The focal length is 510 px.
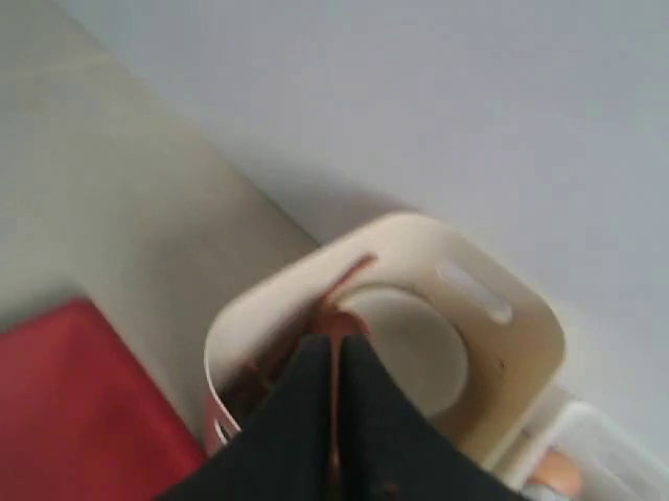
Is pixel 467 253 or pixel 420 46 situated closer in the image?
pixel 420 46

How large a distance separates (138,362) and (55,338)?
2.70 inches

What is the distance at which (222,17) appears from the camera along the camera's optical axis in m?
0.517

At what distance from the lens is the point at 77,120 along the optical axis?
62.2 cm

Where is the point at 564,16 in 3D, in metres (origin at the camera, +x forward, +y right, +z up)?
(0.298, 0.133, 0.123)

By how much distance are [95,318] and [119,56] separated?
0.417 metres

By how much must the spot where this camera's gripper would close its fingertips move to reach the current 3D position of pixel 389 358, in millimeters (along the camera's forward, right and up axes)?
(355, 51, -85)

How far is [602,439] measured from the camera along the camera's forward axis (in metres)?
0.413

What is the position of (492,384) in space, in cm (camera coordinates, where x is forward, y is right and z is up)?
(44.7, 13.8, -13.3)

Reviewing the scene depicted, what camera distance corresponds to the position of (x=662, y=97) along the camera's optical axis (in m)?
0.284

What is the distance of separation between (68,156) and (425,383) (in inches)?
17.82

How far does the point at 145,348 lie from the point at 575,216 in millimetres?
355

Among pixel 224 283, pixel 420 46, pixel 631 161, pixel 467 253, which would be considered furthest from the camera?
pixel 224 283

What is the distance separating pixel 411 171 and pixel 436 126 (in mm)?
51

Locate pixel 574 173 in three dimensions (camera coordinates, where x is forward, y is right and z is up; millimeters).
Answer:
(339, 158, 37)

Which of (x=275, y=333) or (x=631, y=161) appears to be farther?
(x=275, y=333)

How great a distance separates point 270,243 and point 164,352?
0.536 ft

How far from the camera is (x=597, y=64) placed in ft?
0.978

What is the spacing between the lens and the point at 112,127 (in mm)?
627

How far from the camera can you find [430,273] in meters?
0.465

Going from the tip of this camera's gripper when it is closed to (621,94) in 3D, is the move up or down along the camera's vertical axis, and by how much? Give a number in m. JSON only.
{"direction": "up", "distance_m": 0.111}

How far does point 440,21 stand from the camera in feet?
1.161

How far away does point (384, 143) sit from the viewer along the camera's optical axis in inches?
17.44

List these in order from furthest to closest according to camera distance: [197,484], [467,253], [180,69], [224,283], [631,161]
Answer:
[180,69]
[224,283]
[467,253]
[631,161]
[197,484]

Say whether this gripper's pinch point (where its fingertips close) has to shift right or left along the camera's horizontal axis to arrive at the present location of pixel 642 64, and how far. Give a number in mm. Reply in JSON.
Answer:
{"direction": "right", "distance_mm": 167}

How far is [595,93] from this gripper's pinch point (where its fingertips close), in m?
0.267

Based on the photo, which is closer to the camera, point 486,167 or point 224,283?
point 486,167
